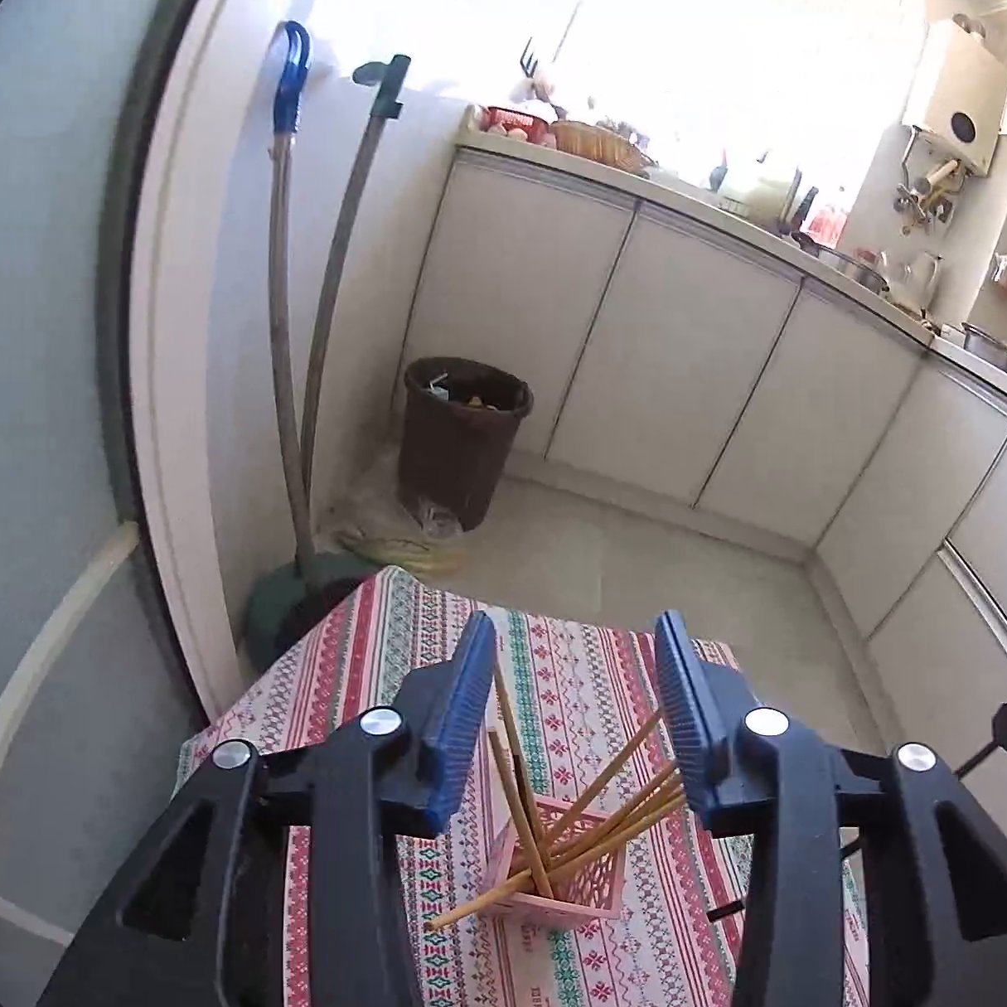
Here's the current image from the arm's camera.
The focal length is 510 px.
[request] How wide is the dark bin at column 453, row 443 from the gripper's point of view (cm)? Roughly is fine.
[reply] approximately 21 cm
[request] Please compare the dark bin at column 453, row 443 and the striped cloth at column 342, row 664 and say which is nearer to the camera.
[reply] the striped cloth
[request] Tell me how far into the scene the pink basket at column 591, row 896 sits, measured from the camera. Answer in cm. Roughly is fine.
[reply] approximately 26 cm
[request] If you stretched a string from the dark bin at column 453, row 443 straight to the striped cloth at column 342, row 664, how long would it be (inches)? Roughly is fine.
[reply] approximately 22 in
